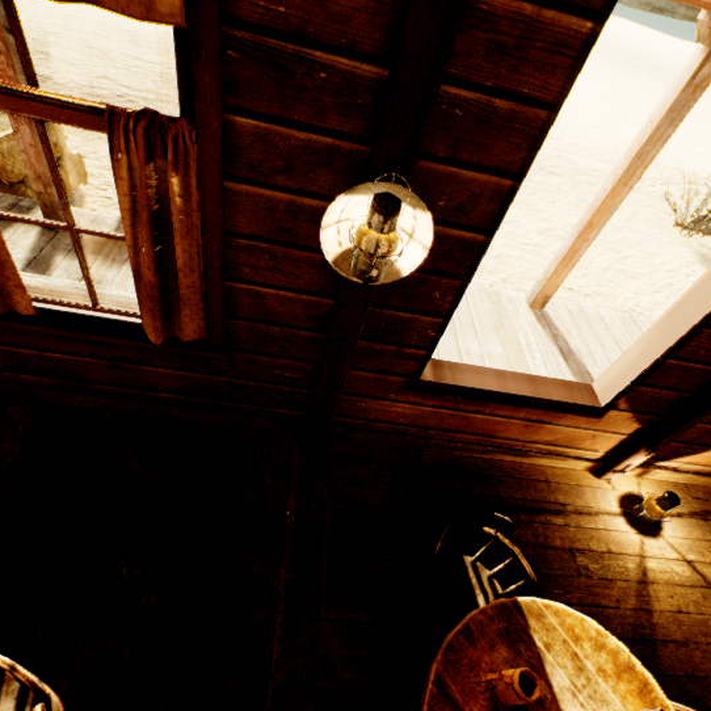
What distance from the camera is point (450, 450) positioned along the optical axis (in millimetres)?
3183

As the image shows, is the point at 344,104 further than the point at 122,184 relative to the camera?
No

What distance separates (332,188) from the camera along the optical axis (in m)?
1.75

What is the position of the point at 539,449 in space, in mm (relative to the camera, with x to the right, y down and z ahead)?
(1404, 722, 3205)

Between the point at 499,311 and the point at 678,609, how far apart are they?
2929 millimetres

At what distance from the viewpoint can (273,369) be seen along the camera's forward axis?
2.55 meters

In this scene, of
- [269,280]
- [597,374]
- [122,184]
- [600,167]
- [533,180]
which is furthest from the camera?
[600,167]

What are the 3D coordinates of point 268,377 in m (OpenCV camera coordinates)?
(-0.55, 0.14, 2.61)

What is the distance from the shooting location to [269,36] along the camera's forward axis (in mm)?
1398

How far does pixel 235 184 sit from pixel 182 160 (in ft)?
0.68

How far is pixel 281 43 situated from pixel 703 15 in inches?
133

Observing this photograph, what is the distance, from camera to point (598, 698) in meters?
1.58

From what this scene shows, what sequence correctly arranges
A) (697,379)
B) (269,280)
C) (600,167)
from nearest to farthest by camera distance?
(269,280) < (697,379) < (600,167)

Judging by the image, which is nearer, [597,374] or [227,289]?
[227,289]

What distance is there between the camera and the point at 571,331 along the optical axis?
470 centimetres

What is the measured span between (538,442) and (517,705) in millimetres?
1912

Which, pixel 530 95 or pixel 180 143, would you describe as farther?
pixel 180 143

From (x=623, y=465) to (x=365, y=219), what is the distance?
111 inches

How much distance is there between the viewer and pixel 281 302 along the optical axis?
2180 mm

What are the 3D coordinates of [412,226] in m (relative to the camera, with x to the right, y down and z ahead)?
(0.23, -0.52, 1.73)

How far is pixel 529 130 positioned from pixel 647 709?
216 centimetres

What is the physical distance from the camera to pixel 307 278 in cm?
207

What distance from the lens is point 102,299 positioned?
96.5 inches
